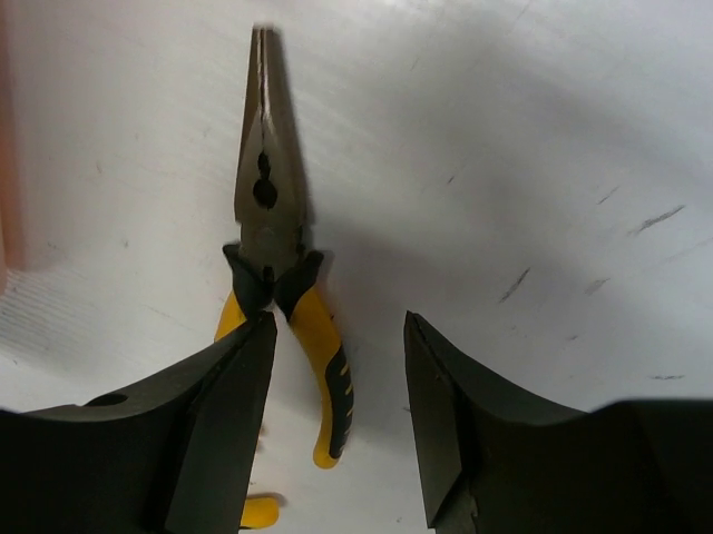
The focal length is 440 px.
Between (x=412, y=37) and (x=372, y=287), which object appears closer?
(x=412, y=37)

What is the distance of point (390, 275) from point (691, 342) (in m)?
0.102

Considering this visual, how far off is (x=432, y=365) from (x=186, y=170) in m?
0.102

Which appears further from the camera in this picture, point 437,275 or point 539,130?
point 437,275

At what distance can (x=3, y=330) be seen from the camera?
19.8 centimetres

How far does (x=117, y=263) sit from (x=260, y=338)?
79 millimetres

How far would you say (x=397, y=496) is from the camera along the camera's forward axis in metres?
0.205

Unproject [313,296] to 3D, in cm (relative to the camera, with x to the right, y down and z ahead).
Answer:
(-1.5, 0.8, 15.2)

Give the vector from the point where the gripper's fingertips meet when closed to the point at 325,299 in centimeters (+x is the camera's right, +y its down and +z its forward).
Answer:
(-0.5, -0.7, 0.9)

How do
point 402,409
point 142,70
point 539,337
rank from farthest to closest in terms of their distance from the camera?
1. point 402,409
2. point 539,337
3. point 142,70

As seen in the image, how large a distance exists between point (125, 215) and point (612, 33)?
0.525ft

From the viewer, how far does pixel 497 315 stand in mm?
150

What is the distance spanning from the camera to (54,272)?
175 mm

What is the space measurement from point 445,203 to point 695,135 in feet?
0.222

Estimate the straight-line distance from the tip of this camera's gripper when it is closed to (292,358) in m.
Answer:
0.037

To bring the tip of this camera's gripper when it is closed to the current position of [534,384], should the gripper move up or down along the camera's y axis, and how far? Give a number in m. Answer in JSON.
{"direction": "down", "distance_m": 0.025}

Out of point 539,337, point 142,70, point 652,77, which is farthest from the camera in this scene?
point 539,337

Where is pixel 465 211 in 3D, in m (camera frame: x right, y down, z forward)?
(0.033, -0.019, 0.135)

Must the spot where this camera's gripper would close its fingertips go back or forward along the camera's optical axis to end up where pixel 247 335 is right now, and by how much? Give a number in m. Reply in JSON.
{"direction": "back", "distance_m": 0.030}

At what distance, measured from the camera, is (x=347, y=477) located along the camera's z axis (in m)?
0.205

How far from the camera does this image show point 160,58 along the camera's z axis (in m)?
0.128

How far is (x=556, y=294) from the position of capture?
14.3cm

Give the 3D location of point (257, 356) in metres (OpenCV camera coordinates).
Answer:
(-0.029, 0.024, 0.126)

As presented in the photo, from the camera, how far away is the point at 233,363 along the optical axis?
0.101 metres

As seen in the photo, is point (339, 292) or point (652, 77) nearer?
point (652, 77)

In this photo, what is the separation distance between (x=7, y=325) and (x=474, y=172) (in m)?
0.211

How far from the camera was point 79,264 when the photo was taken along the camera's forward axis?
17.1 centimetres
